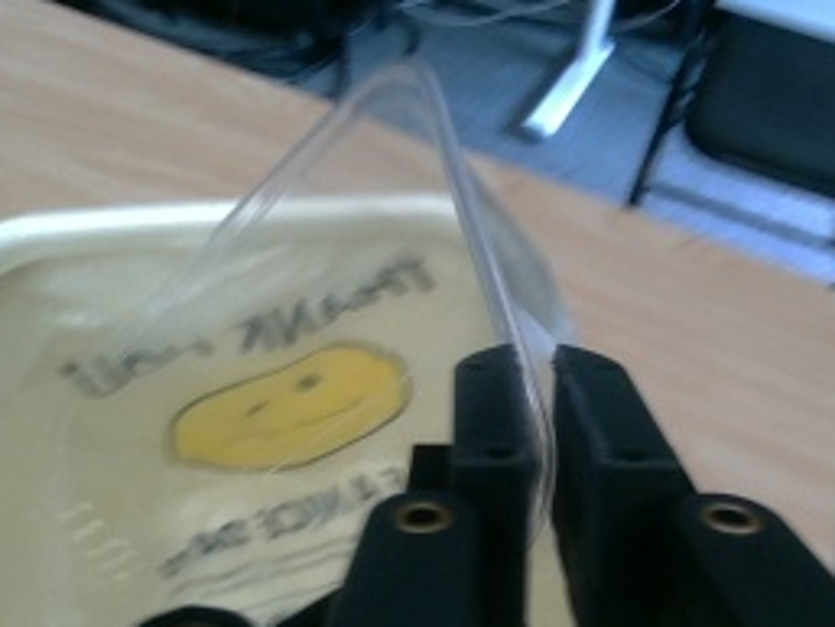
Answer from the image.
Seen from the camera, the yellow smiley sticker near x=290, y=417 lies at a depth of 26.6 cm.
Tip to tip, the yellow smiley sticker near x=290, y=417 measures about 9.3 cm.
